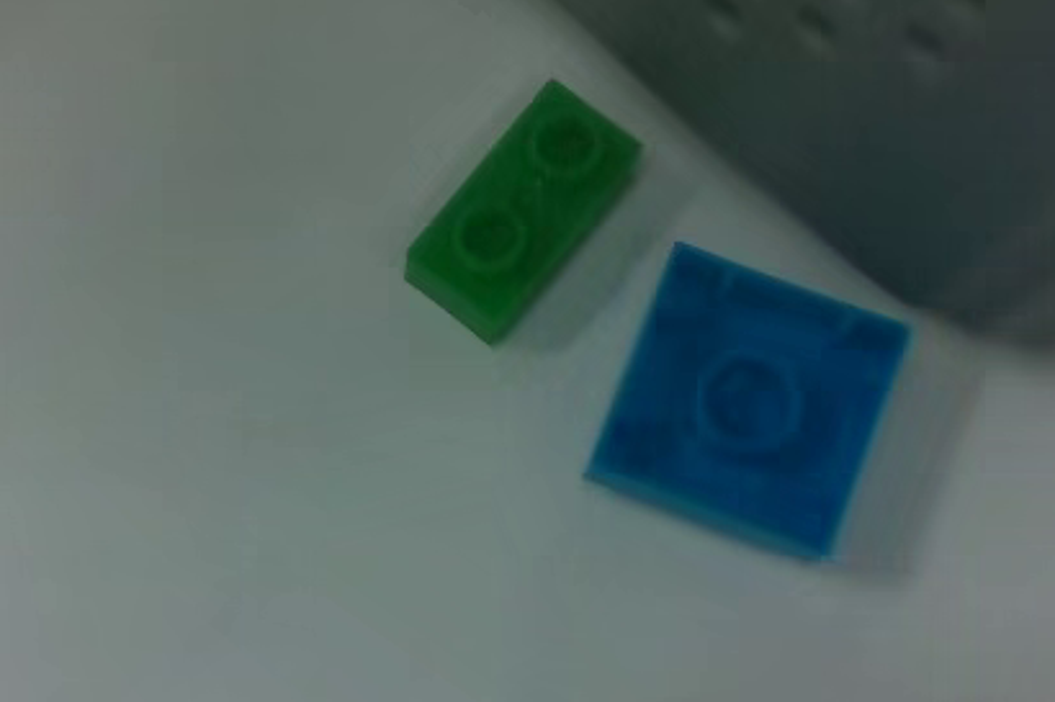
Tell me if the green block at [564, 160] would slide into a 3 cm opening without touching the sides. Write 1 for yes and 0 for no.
1
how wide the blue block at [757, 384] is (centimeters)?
3.2 cm
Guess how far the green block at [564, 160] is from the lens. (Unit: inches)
8.3 in
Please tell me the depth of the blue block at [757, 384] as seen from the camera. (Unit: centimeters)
20.6 cm
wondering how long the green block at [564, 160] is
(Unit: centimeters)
3.3 cm
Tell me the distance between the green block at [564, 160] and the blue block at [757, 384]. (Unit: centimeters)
4.0 cm
